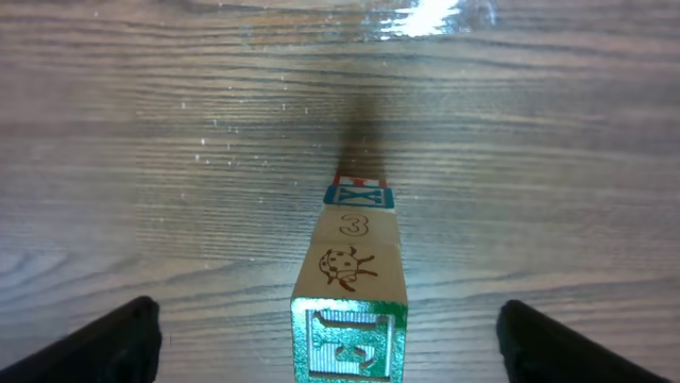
1. What's the distance to the spot at 49,306 from the camera position? Answer in inches. Round it.
10 in
2. Give the 3D distance separating the spot at 49,306 and the spot at 513,146. Answer in inches. Round it.
13 in
3. What is the direct line distance between the spot at 185,309 and the spot at 17,221? Answer in inches. Round it.
5 in
4. What's the camera depth reading for the spot at 230,225? Answer in inches. Round it.
9 in
5. Say the depth of the spot at 17,221. Answer in inches. Round it.
9 in
6. How far is the spot at 185,309 from me, looking through this camera? Answer in inches. Round it.
10 in
7. How much distance separates the camera from the spot at 513,146? Answer in inches. Round it.
7 in
8. Can you measure the spot at 307,116 to the spot at 230,225? Answer in inches. Round it.
3 in
